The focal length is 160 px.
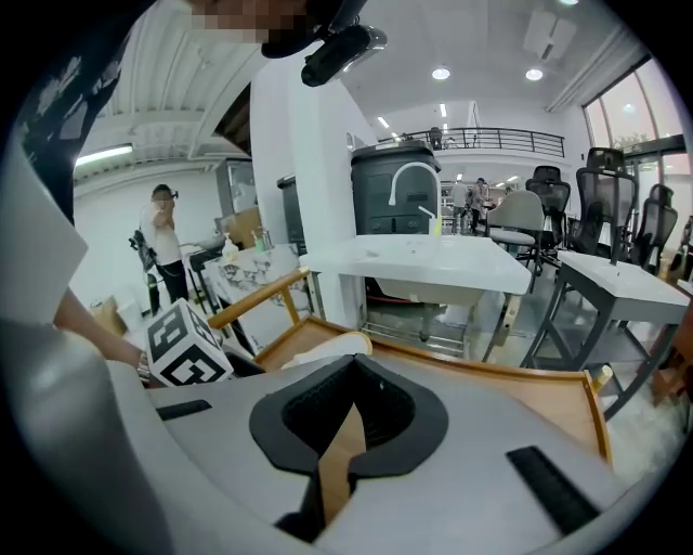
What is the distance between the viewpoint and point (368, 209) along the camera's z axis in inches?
38.14

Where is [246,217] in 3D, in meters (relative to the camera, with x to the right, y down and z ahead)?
(-1.011, -0.560, 1.316)

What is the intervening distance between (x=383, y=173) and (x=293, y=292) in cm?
89.7

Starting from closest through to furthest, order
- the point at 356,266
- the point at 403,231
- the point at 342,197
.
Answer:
the point at 356,266 < the point at 342,197 < the point at 403,231

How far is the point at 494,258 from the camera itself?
0.38 m

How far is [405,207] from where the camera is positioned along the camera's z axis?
88.2cm

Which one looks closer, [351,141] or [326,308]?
[326,308]

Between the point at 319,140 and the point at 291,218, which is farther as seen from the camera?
the point at 291,218

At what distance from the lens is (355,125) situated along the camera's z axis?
2079mm

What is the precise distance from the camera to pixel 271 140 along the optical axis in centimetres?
111.4

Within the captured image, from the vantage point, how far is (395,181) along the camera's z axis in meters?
0.61

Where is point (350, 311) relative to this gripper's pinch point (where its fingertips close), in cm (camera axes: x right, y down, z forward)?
(-1.9, 16.7, 91.7)

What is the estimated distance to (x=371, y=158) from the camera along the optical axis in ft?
2.75

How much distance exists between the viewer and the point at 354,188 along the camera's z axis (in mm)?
955

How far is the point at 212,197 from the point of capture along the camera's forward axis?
2.62 m

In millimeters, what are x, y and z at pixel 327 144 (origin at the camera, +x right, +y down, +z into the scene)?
(-130, -639, 656)

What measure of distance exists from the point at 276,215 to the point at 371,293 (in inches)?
44.38

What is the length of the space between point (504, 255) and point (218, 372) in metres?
0.67

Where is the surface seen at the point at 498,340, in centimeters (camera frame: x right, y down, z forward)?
(38.2, 16.9, 33.2)

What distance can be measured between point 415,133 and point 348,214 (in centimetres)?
623.1

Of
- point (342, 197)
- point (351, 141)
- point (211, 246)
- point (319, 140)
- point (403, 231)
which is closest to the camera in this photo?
point (319, 140)

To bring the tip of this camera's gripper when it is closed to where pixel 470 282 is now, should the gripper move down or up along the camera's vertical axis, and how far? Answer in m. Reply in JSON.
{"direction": "up", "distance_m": 0.041}

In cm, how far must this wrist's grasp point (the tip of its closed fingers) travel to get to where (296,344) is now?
29.4

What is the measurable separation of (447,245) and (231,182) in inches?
96.50

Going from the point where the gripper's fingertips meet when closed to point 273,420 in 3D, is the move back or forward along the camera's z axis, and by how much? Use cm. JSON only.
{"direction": "back", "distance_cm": 5.5}

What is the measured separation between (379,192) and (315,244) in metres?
0.49

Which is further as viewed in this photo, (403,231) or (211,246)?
(211,246)
